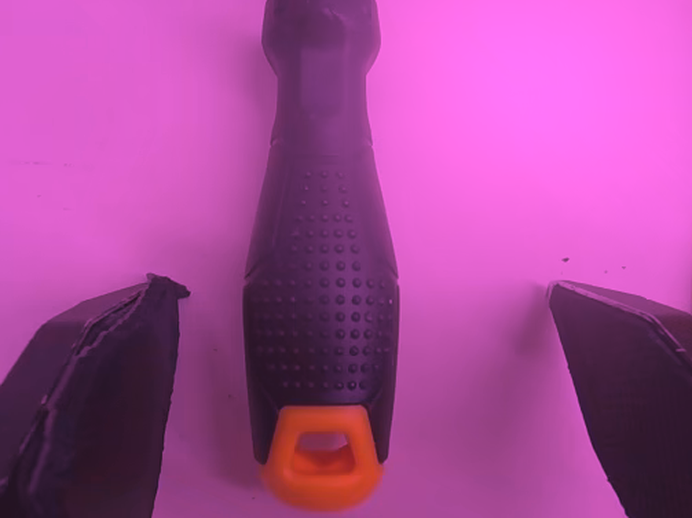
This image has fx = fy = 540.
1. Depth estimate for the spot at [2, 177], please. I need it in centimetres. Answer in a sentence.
The z-distance from the camera to the spot at [2, 177] is 10.0cm.
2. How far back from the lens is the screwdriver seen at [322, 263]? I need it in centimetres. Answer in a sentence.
The screwdriver seen at [322, 263] lies at roughly 8.2cm from the camera.
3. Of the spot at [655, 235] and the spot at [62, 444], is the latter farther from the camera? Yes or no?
no
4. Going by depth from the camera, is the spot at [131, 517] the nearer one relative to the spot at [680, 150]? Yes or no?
yes
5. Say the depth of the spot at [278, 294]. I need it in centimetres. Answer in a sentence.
The spot at [278, 294] has a depth from the camera of 8.2cm.
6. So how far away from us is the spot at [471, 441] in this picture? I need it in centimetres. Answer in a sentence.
Seen from the camera, the spot at [471, 441] lies at a depth of 9.7cm.
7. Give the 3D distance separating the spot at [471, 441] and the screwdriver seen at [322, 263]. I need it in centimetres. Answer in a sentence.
Measured point to point, the spot at [471, 441] and the screwdriver seen at [322, 263] are 4.5cm apart.
